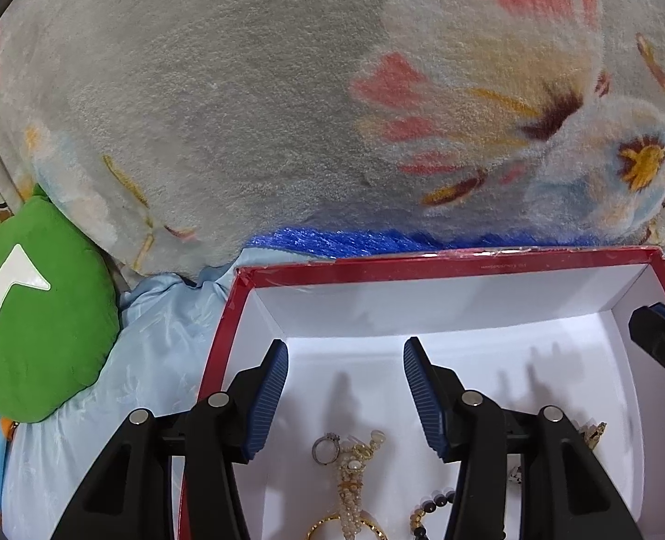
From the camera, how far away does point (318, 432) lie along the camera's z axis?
181mm

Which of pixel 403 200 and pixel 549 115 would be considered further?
pixel 403 200

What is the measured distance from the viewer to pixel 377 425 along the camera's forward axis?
0.178 metres

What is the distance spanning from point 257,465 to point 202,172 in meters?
0.227

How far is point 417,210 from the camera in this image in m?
0.228

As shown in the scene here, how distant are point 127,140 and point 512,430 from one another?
0.292 meters

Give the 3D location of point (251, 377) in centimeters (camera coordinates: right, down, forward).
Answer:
(-2.8, 3.7, 9.1)

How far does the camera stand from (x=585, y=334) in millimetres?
173

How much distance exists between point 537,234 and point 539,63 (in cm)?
17.6

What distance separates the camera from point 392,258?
0.160m

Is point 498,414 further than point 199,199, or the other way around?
point 199,199

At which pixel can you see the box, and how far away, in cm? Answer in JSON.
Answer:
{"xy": [437, 265], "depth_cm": 15.7}

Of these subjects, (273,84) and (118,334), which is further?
(118,334)

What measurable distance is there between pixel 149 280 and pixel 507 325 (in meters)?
0.410

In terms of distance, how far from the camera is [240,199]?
23.5cm

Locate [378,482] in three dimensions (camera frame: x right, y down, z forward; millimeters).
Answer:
(29, 141, 150)

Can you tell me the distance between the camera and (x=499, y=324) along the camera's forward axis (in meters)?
0.199

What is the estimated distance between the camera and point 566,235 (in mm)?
217
